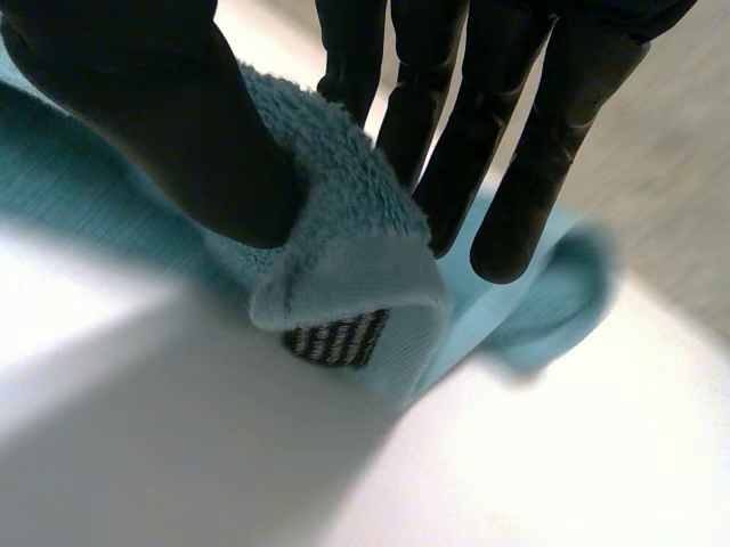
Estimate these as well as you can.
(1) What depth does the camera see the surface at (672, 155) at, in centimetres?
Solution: 56.2 centimetres
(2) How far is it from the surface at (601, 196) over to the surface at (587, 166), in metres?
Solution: 0.045 metres
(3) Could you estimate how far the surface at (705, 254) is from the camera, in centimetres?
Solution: 58.0 centimetres
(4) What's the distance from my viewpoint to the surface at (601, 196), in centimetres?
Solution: 61.1 centimetres
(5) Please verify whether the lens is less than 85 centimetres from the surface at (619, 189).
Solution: yes
